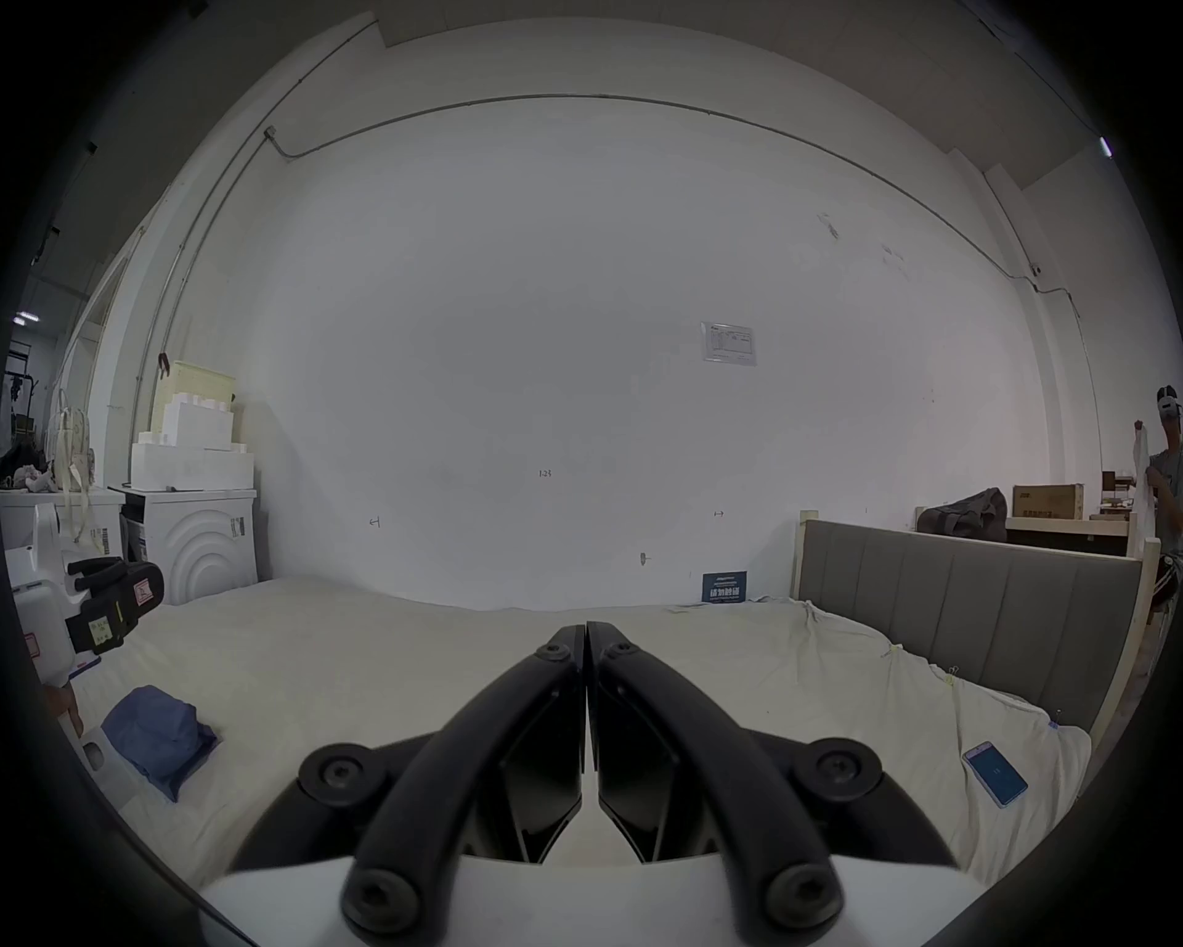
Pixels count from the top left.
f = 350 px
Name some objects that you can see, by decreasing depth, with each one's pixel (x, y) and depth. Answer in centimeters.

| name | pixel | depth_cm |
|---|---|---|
| white paper sign | [721, 342] | 119.9 |
| dark blue card | [719, 587] | 116.7 |

